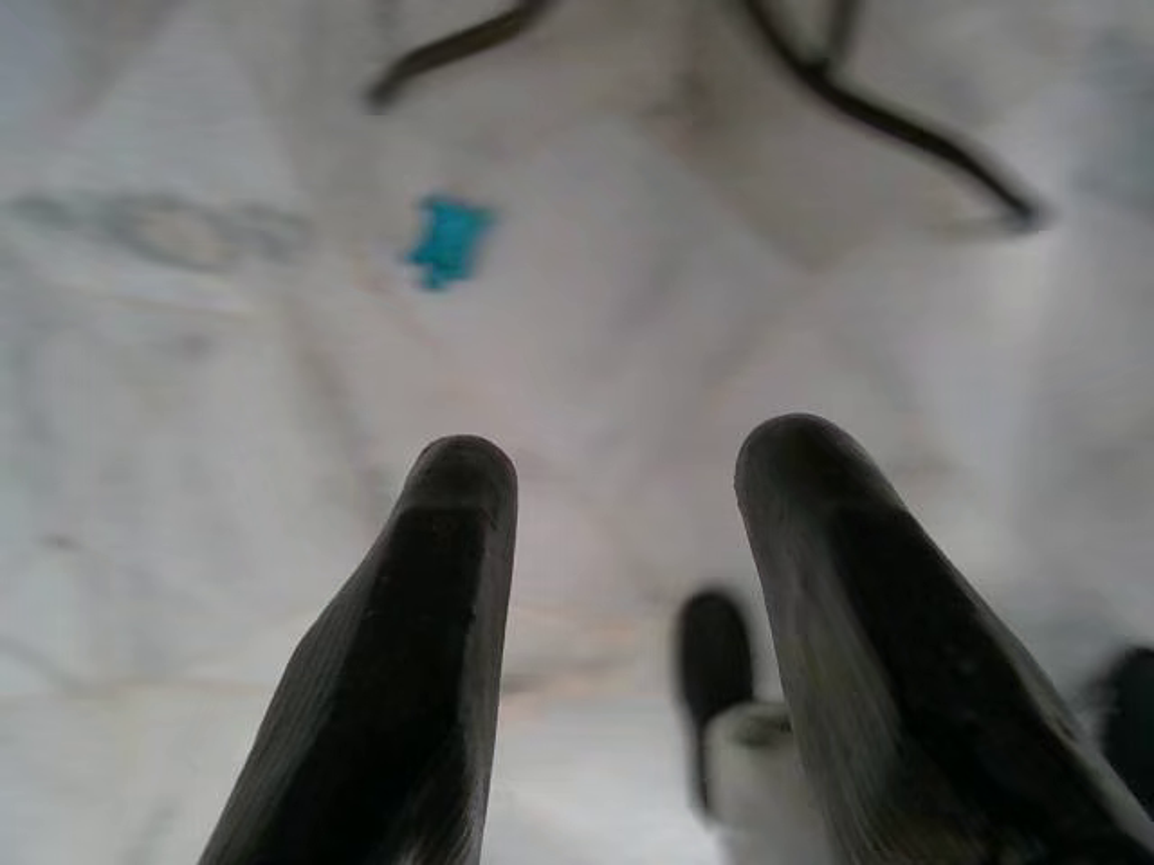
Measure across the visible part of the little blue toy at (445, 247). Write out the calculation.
Actual span ≈ 9.2 cm
Edges: (433, 291), (460, 201)
Span in the image = √((460 - 433)² + (291 - 201)²) = 94 px
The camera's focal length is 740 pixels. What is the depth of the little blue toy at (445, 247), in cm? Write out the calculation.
Depth = focal length × actual span / span in the image = 740 × 9.2 / 94 = 72.4 cm
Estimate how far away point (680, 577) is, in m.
0.63
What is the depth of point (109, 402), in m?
0.78
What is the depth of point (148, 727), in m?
0.75
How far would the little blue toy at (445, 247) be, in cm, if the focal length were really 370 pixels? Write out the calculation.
Depth = focal length × actual span / span in the image = 370 × 9.2 / 94 = 36.2 cm
